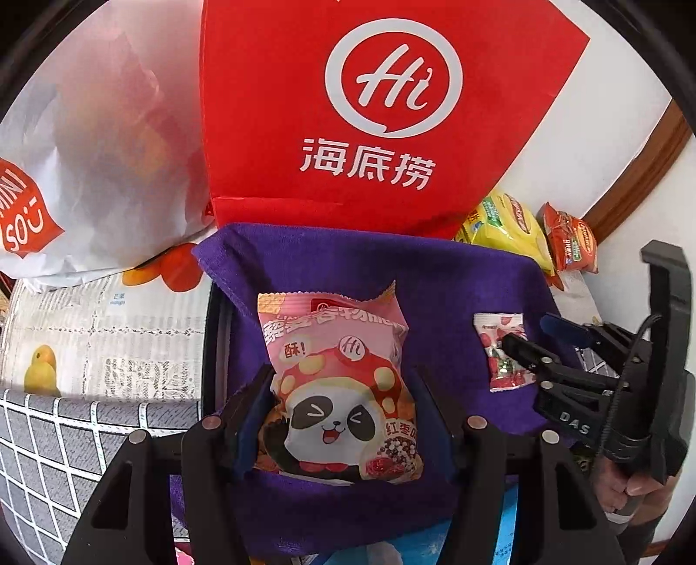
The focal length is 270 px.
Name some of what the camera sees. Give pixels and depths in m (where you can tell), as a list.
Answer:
- candy packet [500,352]: 0.198 m
- white shopping bag [87,152]
- purple cloth [435,283]: 0.232 m
- pink panda snack packet [339,391]: 0.089 m
- white logo [348,87]: 0.117 m

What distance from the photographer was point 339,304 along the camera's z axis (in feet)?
0.416

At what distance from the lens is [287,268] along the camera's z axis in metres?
0.197

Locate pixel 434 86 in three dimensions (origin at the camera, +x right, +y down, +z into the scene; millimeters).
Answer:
(55, -130, 115)

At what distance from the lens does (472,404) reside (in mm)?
186

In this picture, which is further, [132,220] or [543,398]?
[132,220]

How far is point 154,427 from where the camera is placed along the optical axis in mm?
123

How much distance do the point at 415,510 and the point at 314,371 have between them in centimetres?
11.5

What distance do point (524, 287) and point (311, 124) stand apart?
0.267 m

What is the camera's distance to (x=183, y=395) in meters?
0.146

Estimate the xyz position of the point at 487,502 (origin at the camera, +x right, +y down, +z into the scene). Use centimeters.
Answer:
(3.3, 4.6, 4.1)

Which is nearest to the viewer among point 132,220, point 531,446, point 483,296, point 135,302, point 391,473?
point 531,446

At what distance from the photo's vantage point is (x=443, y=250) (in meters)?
0.224

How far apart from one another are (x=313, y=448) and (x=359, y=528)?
0.250ft

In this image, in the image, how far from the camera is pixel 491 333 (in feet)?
0.686

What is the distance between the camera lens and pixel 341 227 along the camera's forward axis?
0.700ft

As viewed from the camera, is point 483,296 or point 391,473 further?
point 483,296

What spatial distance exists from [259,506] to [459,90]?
269 millimetres
